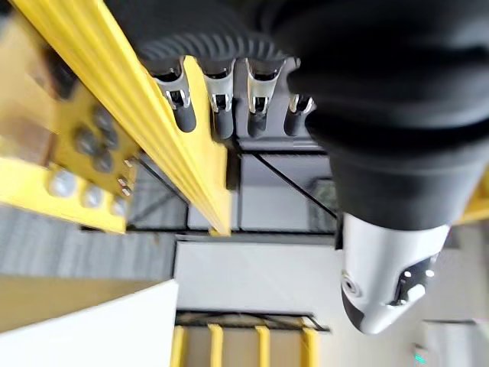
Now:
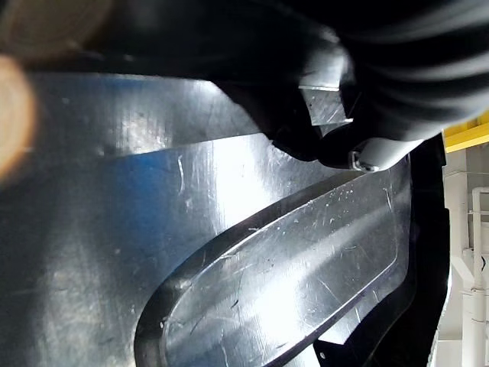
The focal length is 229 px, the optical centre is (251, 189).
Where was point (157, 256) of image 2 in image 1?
out of view
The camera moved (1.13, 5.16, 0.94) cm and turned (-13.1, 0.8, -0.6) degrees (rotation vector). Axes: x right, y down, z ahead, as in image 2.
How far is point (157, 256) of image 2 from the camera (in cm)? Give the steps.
Match in image 1: out of view, so can't triangulate
Estimated depth ≈ 6.8 cm
